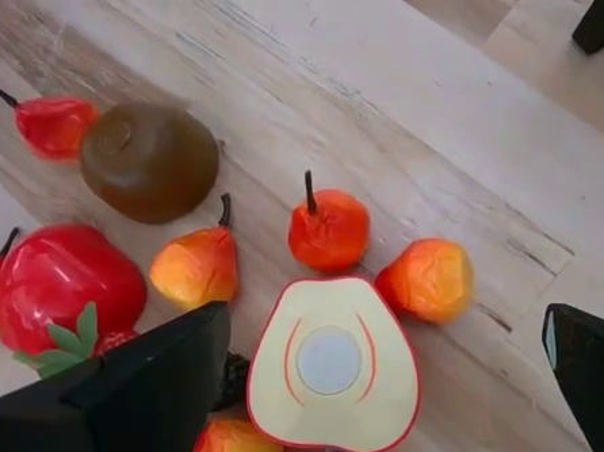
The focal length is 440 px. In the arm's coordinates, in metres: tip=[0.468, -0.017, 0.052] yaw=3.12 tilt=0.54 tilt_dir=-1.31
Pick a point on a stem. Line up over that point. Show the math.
Stem: at (4, 95)
Spot straight below the gripper: (398, 319)
Gap right in the picture ≈ -0.185 m
Gap up in the picture ≈ 0.103 m
Picture right, in the arm's axes = (cos(yaw), sin(yaw)) = (cos(3.12), sin(3.12)) = (-1.000, 0.022)
Picture up, in the arm's axes = (-sin(yaw), cos(yaw)) = (-0.022, -1.000)
Move = gap right * picture right + gap up * picture up = -0.185 * (-1.000, 0.022) + 0.103 * (-0.022, -1.000) = (0.183, -0.107) m
New position = tip + move = (0.468, -0.017) + (0.183, -0.107) = (0.651, -0.124) m
Length of the move = sqrt(0.183^2 + (-0.107)^2) = 0.212 m
Lined up to begin with (within 0.02 m)? 0.212 >= 0.02, so no
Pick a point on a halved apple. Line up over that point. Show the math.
Halved apple: at (333, 383)
Spot straight below the gripper: (398, 319)
Gap right in the picture ≈ -0.021 m
Gap up in the picture ≈ -0.020 m
Picture right, in the arm's axes = (cos(yaw), sin(yaw)) = (cos(3.12), sin(3.12)) = (-1.000, 0.022)
Picture up, in the arm's axes = (-sin(yaw), cos(yaw)) = (-0.022, -1.000)
Move = gap right * picture right + gap up * picture up = -0.021 * (-1.000, 0.022) + (-0.020) * (-0.022, -1.000) = (0.021, 0.020) m
New position = tip + move = (0.468, -0.017) + (0.021, 0.020) = (0.489, 0.003) m
Length of the move = sqrt(0.021^2 + 0.020^2) = 0.029 m
Lined up to begin with (within 0.02 m)? 0.029 >= 0.02, so no
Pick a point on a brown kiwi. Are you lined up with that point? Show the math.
Brown kiwi: at (149, 163)
Spot straight below the gripper: (398, 319)
Gap right in the picture ≈ -0.091 m
Gap up in the picture ≈ 0.056 m
Picture right, in the arm's axes = (cos(yaw), sin(yaw)) = (cos(3.12), sin(3.12)) = (-1.000, 0.022)
Picture up, in the arm's axes = (-sin(yaw), cos(yaw)) = (-0.022, -1.000)
Move = gap right * picture right + gap up * picture up = -0.091 * (-1.000, 0.022) + 0.056 * (-0.022, -1.000) = (0.090, -0.058) m
New position = tip + move = (0.468, -0.017) + (0.090, -0.058) = (0.558, -0.075) m
Length of the move = sqrt(0.090^2 + (-0.058)^2) = 0.107 m
Lined up (within 0.02 m)? 0.107 >= 0.02, so no
